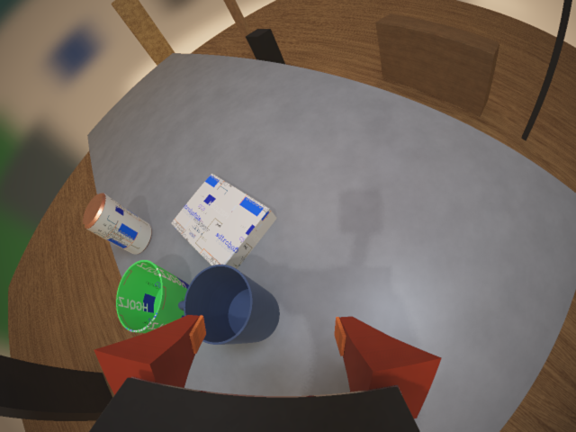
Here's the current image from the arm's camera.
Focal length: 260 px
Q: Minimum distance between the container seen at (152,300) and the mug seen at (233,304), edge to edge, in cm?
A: 2
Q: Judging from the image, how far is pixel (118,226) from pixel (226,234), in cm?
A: 20
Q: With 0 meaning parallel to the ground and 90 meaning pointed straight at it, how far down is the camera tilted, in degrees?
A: 56
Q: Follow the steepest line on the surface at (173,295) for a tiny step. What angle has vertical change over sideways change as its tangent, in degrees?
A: 85
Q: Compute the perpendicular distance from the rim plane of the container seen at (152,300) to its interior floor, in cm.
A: 7
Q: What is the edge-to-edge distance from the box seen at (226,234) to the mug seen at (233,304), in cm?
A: 2
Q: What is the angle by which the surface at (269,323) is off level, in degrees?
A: 86
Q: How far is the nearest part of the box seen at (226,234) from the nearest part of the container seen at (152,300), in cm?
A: 5
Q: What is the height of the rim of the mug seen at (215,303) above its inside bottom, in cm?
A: 8
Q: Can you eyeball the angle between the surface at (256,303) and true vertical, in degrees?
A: 1
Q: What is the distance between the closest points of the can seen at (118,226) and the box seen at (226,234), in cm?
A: 7
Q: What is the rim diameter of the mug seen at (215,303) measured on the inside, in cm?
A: 8
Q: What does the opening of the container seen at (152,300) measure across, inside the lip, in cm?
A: 9
